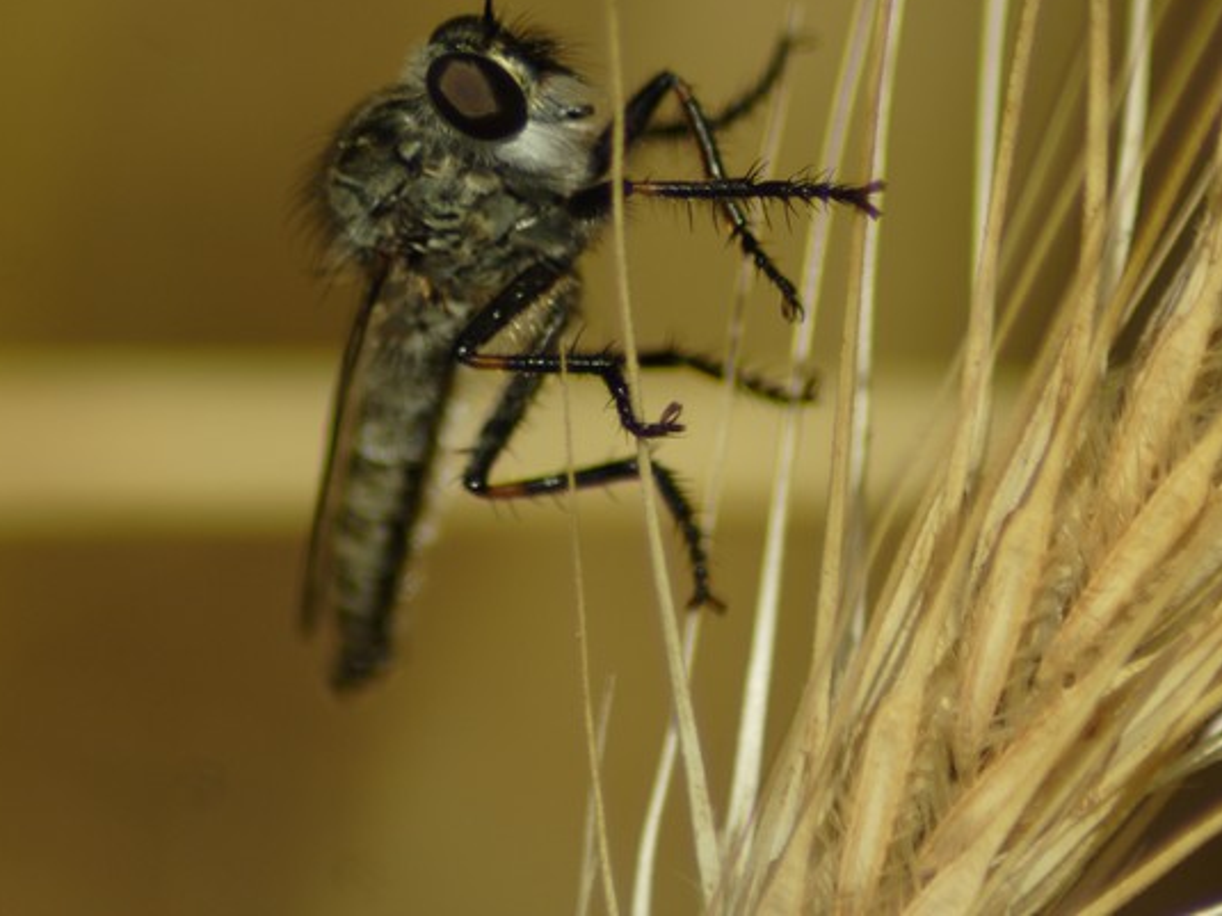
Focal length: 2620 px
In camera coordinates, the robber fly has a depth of 55 mm.
